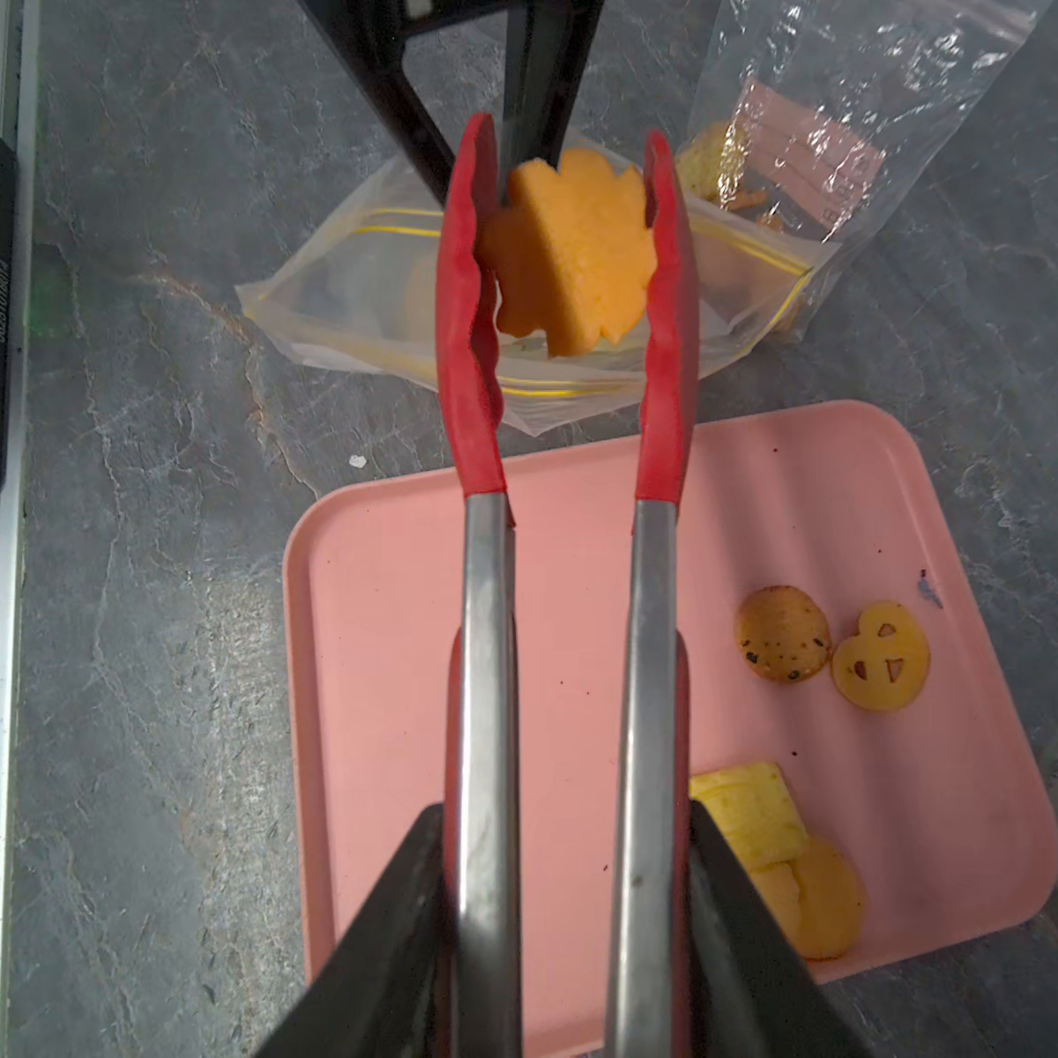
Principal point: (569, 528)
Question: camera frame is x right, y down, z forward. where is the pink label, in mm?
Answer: [119, -161, 287]

